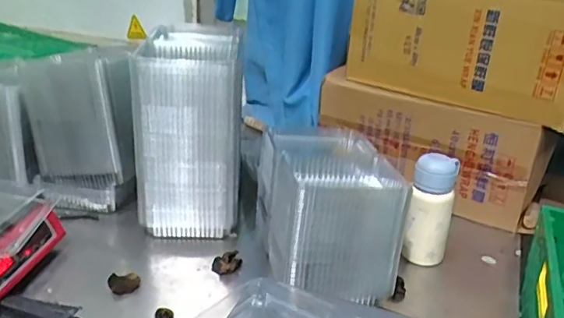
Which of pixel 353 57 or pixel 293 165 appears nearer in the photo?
pixel 293 165

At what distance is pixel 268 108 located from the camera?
157.8 centimetres

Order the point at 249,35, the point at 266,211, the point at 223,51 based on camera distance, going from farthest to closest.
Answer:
the point at 249,35 > the point at 223,51 > the point at 266,211

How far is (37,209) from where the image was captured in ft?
2.905

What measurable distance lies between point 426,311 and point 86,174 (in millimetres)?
677

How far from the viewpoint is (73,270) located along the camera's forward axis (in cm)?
90.5

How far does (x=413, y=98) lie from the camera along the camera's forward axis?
1.102 metres

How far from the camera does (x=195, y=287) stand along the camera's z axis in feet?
2.791

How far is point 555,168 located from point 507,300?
1.245 ft

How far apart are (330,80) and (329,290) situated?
0.572 m

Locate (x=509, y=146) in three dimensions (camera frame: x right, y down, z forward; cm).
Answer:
(43.0, -2.3, 101.3)

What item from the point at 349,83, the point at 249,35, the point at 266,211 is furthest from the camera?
the point at 249,35

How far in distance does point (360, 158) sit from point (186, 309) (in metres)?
0.383

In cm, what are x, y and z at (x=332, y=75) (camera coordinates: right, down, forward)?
(11.3, -18.6, 120.5)

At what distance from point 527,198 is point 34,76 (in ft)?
3.359

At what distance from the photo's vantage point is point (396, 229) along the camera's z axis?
791 millimetres

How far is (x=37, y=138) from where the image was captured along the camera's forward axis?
1.048 metres

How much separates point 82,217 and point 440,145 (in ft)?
2.389

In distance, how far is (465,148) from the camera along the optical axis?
105.3cm

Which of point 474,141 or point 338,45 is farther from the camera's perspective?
point 338,45

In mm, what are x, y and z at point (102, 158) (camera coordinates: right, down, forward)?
(-345, -1, 1032)

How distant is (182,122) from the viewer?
0.903m
